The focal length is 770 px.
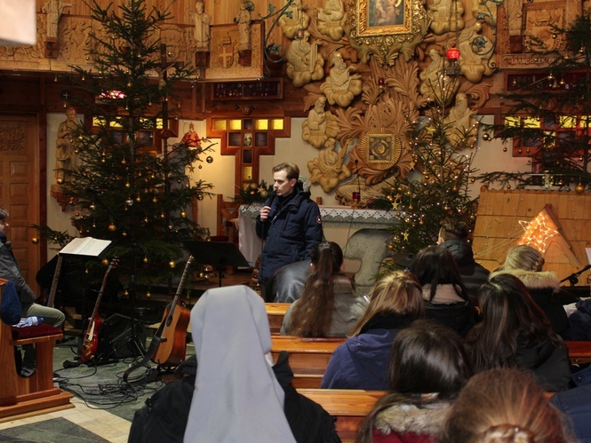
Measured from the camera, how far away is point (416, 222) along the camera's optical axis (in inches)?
363

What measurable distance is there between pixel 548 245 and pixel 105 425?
16.2ft

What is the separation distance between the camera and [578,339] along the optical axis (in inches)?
210

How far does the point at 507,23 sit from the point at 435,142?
9.40ft

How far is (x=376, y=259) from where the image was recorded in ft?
34.8

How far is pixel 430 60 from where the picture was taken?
1205 centimetres

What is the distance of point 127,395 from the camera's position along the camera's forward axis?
22.1 feet

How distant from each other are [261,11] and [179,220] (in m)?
4.57

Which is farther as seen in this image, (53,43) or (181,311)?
(53,43)

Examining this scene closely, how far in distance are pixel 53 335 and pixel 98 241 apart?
60.6 inches

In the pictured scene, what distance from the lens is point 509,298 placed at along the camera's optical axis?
347cm

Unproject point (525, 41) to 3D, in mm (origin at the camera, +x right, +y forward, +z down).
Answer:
(3309, 11096, -2593)

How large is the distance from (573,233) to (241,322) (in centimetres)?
690

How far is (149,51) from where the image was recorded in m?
9.94

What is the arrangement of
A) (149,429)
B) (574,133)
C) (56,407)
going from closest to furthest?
1. (149,429)
2. (56,407)
3. (574,133)

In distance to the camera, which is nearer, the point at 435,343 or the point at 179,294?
the point at 435,343

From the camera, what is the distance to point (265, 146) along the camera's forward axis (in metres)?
13.0

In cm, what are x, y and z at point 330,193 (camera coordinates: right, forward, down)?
(56, 1256, -46)

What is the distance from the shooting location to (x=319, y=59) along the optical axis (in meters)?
12.6

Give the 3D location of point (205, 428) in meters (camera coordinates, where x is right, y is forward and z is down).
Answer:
(-0.26, 2.21, 0.59)

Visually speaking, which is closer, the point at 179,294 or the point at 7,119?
the point at 179,294

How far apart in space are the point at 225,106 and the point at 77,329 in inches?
204

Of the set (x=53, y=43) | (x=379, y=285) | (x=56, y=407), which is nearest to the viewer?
(x=379, y=285)
